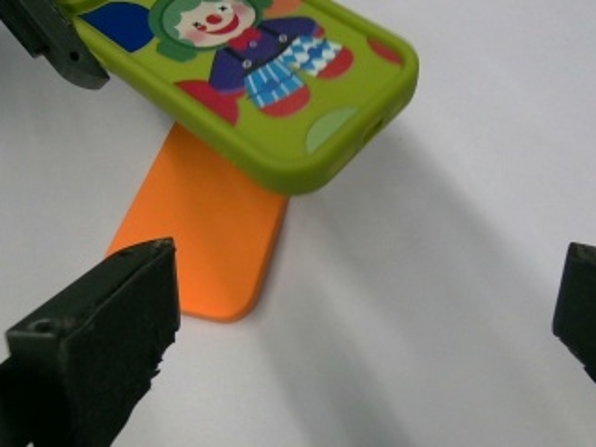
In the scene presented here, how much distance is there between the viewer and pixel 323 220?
21.6 cm

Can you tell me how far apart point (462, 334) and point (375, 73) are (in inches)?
4.85

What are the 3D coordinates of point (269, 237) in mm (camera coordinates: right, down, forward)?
(-14, 7, 201)

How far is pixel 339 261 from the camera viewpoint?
205 mm

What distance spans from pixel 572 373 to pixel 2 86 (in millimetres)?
371

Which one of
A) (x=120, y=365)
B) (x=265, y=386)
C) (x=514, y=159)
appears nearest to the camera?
(x=120, y=365)

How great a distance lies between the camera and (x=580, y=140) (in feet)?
0.757

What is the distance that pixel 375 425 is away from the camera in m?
0.168

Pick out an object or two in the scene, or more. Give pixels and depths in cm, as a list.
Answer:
- orange phone case (202, 228): 20.5 cm

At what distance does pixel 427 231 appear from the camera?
209mm

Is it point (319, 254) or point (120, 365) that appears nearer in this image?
point (120, 365)

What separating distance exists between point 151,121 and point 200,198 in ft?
0.255

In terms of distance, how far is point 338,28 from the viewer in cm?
14.9

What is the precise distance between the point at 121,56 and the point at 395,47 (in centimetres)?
9.7

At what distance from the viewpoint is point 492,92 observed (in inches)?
9.96

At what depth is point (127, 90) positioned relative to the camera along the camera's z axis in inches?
10.72

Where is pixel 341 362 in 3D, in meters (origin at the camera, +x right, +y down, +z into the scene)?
(0.020, 0.062, 0.181)

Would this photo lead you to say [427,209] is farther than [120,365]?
Yes
